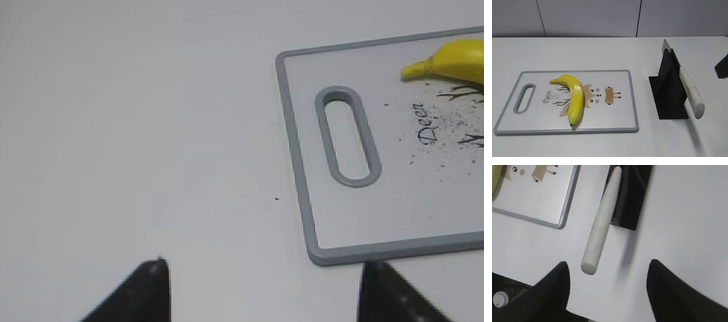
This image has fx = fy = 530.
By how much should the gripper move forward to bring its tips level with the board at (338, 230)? 23.9 cm in the pointing direction.
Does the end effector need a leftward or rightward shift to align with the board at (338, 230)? Right, I think.
